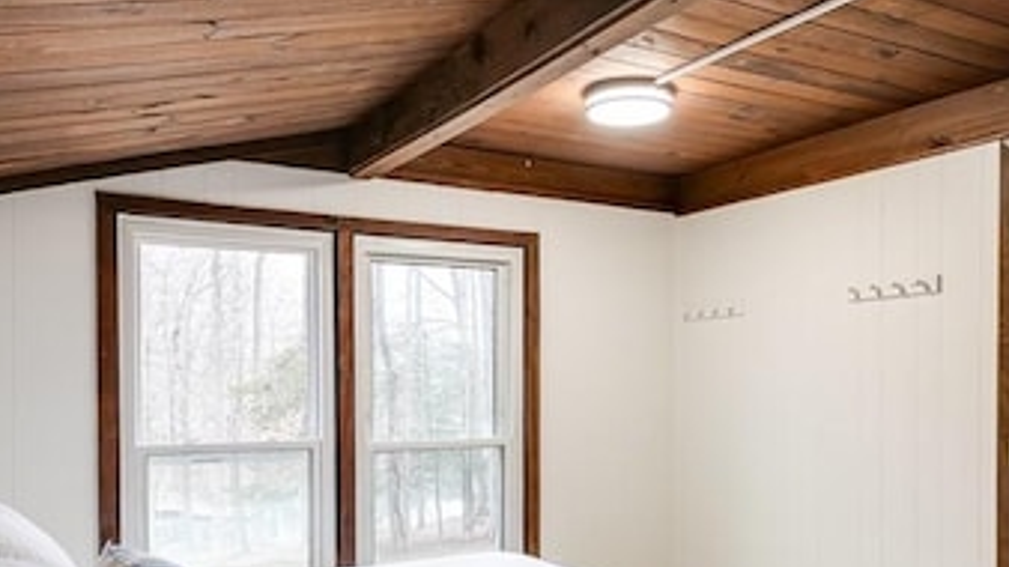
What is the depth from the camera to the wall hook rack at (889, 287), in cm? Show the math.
Edges: (846, 296), (944, 284)
Real size across the view: about 39.3 cm
Size in pixels = sqrt((944 - 846)^2 + (296 - 284)^2) = 99 px
Focal length: about 950 px
Depth = focal length * real size / size in pixels = 950 * 39.3 / 99 = 377.1 cm
